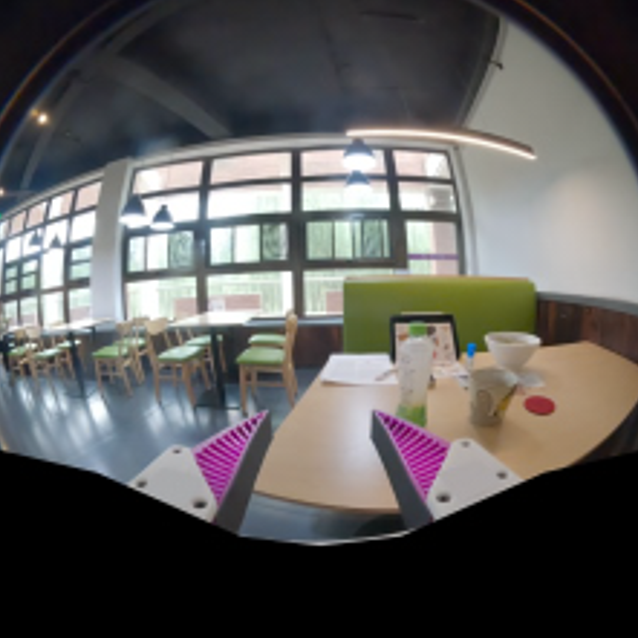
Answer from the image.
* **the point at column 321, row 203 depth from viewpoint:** 3.67m.
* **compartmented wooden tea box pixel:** Not in frame.
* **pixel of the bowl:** column 512, row 353
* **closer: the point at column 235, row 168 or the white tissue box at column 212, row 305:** Can't see any white tissue box.
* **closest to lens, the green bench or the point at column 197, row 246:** The green bench.
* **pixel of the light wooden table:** column 330, row 457
